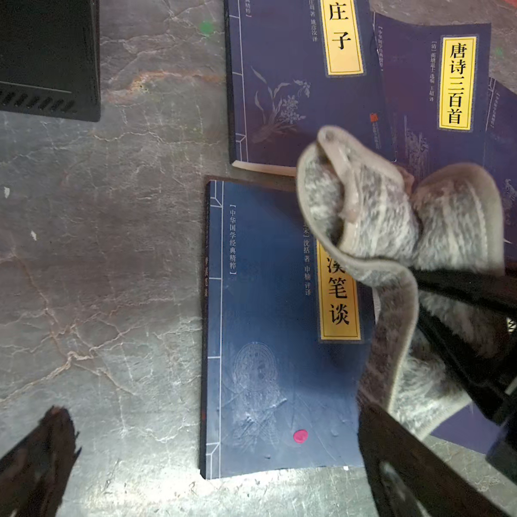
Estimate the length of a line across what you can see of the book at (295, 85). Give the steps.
Actual size: about 13.2 cm
Opposite edges: (227, 88), (381, 83)
Size in the image = sqrt((381 - 227)^2 + (88 - 83)^2) = 154 px
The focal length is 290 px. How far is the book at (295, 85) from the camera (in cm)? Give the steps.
Depth = focal length * actual size / size in the image = 290 * 13.2 / 154 = 24.9 cm
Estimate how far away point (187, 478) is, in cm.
18.5
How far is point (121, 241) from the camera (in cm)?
19.4
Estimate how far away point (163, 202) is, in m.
0.21
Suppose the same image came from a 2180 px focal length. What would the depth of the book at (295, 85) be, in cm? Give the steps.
Depth = focal length * actual size / size in the image = 2180 * 13.2 / 154 = 186.9 cm
